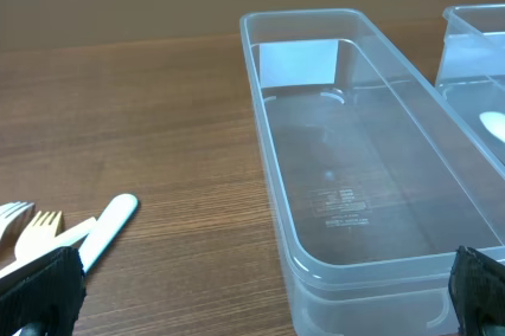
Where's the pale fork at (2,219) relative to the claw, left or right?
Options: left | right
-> left
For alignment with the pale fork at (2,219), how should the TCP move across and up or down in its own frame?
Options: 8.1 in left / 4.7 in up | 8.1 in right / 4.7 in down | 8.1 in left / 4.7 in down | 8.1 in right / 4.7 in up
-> 8.1 in left / 4.7 in down
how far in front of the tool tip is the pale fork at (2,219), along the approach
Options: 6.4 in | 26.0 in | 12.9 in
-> 6.4 in
